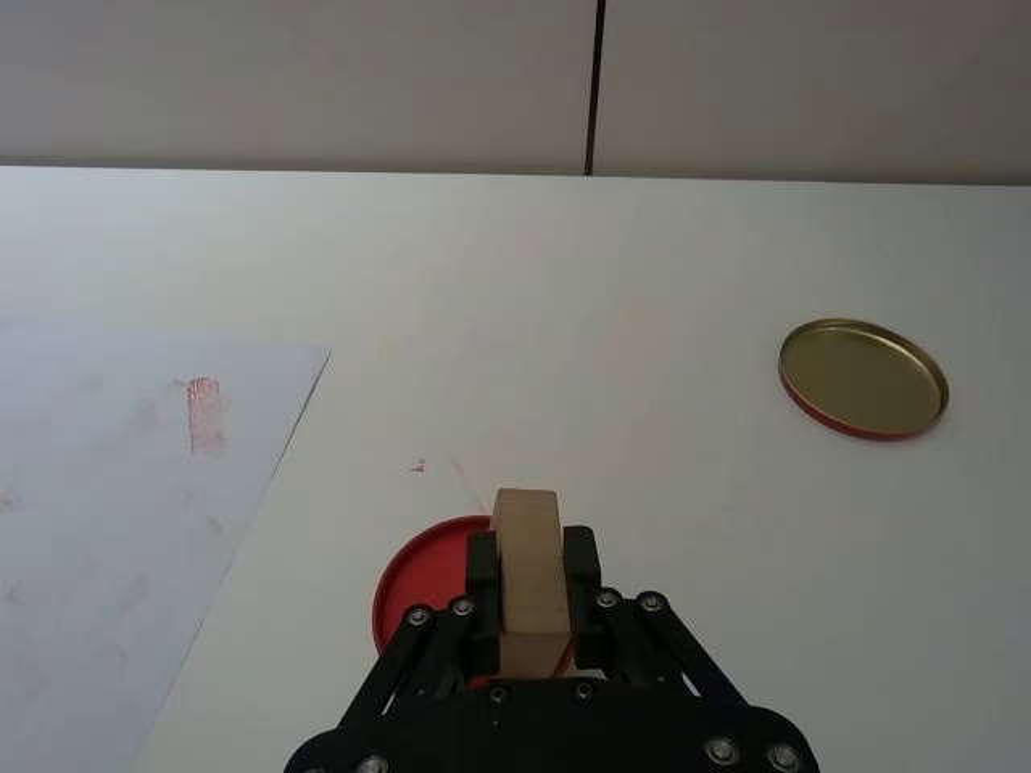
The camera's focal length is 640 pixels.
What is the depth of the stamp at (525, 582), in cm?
16.8
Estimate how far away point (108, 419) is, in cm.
26.2
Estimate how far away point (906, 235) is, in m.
0.34
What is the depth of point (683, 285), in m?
0.32
